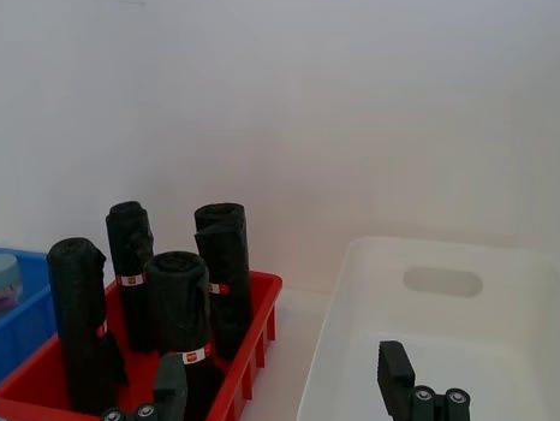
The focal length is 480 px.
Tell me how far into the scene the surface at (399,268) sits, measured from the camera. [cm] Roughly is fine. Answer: The camera is 50 cm from the surface at (399,268).
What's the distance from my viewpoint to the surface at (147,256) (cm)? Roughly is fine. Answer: The depth is 46 cm.
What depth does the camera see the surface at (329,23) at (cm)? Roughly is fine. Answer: It's roughly 50 cm from the lens.
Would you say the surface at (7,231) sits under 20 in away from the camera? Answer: nope
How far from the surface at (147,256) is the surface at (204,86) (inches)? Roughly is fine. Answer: It's about 9 in.
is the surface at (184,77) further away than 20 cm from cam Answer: yep
